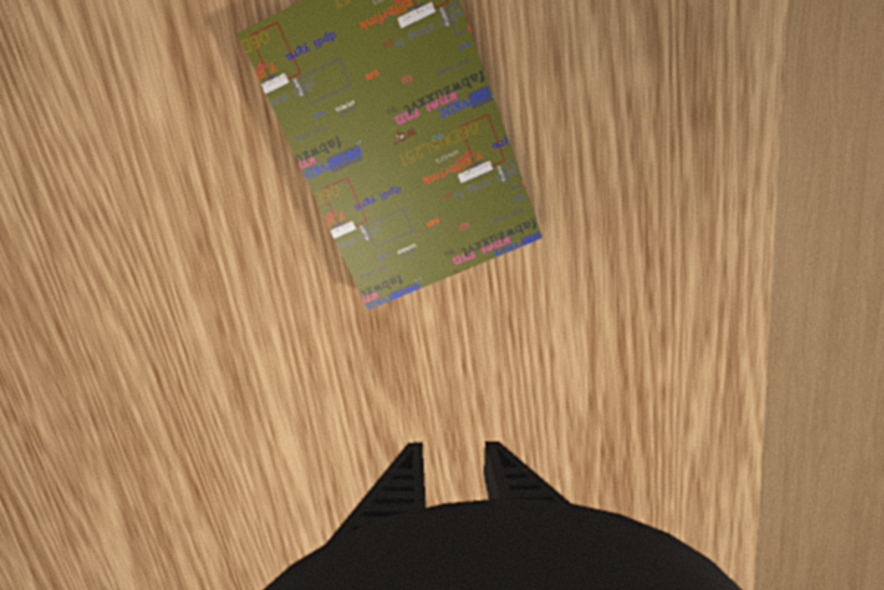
Query: Is it a move to the right to line the TCP up with the book? Format: JSON
Result: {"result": false}
Query: Is it a move to the right to line the TCP up with the point at (93, 162)? Format: JSON
Result: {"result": false}
Query: Is it a move to the right to line the TCP up with the point at (55, 444)? Format: JSON
Result: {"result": false}
Query: Is it a move to the right to line the TCP up with the point at (576, 121)? Format: JSON
Result: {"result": true}
